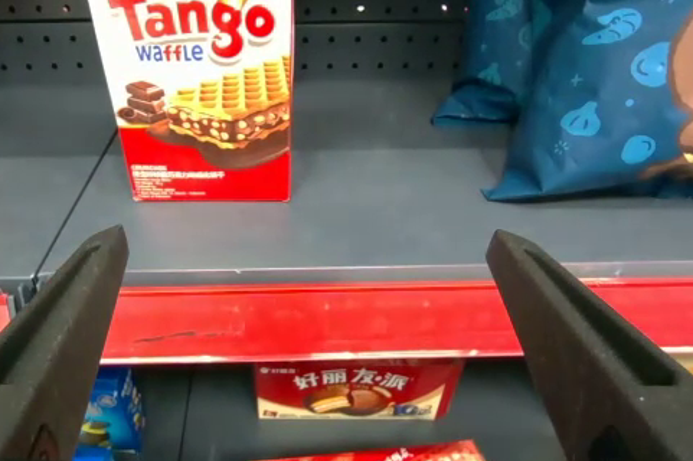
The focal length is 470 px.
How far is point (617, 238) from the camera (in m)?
0.27
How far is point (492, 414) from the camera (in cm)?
66.3
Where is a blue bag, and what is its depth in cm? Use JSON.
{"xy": [627, 133], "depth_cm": 26.7}
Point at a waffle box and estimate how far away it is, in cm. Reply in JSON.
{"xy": [195, 54], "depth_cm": 27.1}
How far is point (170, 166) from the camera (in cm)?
30.2
